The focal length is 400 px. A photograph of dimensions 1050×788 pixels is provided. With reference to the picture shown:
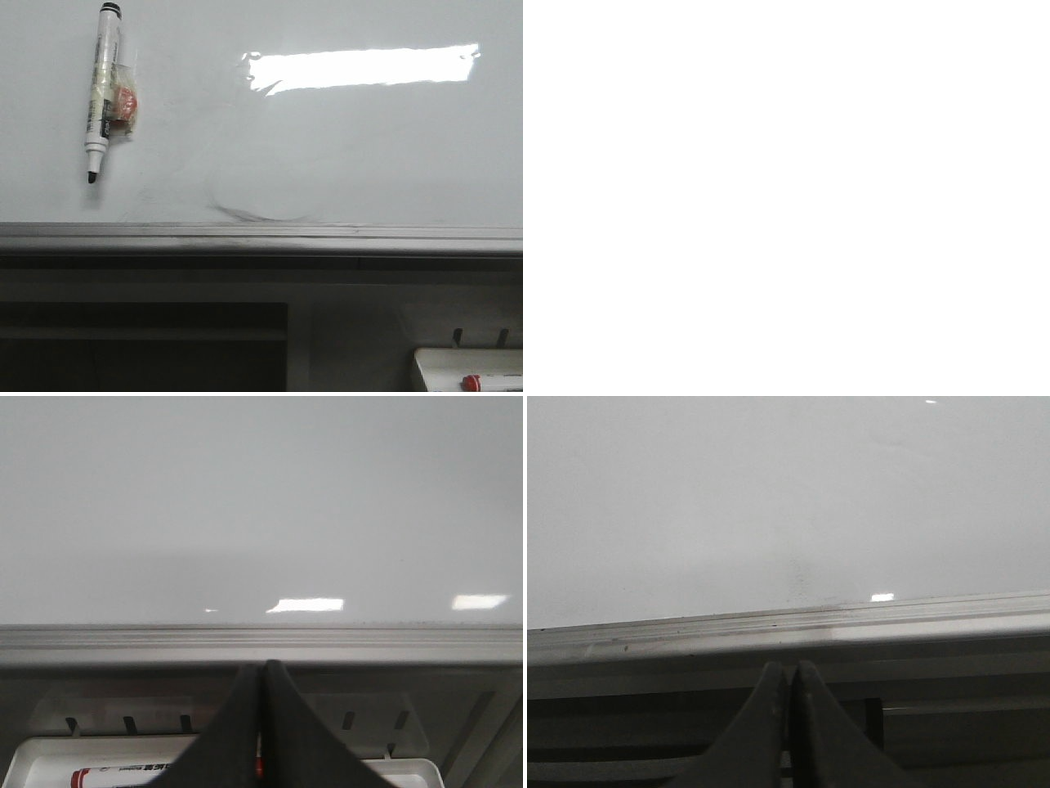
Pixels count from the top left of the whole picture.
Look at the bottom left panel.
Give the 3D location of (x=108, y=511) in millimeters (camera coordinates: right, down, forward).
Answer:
(-84, -38, 215)

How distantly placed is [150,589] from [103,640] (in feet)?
0.11

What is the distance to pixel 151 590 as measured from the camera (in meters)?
0.20

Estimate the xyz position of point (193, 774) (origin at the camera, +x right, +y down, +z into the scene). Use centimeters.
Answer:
(-1.1, 3.0, 6.4)

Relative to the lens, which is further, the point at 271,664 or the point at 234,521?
the point at 234,521

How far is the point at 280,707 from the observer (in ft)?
0.28

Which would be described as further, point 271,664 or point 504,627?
point 504,627

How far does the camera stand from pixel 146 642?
184 millimetres

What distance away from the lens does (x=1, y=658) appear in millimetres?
179

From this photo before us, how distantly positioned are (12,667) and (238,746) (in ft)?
0.50

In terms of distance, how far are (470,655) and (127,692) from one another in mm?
173

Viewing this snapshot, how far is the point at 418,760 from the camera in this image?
1.029 feet

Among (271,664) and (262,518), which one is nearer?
(271,664)

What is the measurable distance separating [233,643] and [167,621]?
0.04 m

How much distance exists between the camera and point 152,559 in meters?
0.21

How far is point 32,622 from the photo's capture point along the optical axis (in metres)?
0.19

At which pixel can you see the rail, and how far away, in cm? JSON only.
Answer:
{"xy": [262, 640], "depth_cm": 18.8}

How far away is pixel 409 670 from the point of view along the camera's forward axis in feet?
0.62
